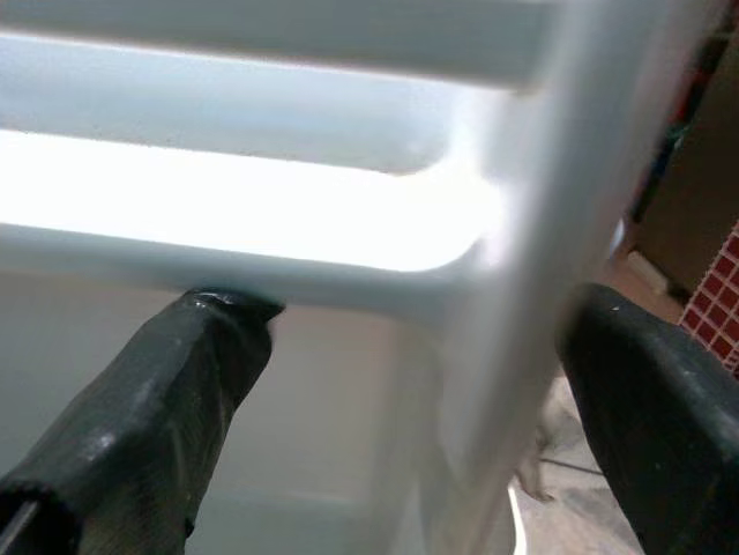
Prompt: How far off is pixel (191, 325) from whoever took this picture?
Options: 71 mm | 131 mm
Response: 71 mm

Prompt: Camera-to-pixel (489, 481) range?
Options: 105 mm | 54 mm
Response: 105 mm

Prompt: Which of pixel (111, 375) and pixel (407, 315) is at the greater distance from the camera?
Options: pixel (407, 315) | pixel (111, 375)
Response: pixel (407, 315)

Prompt: What depth would a depth sensor at the camera report for pixel (306, 250)?
Options: 83 mm | 127 mm | 301 mm | 196 mm
Response: 83 mm

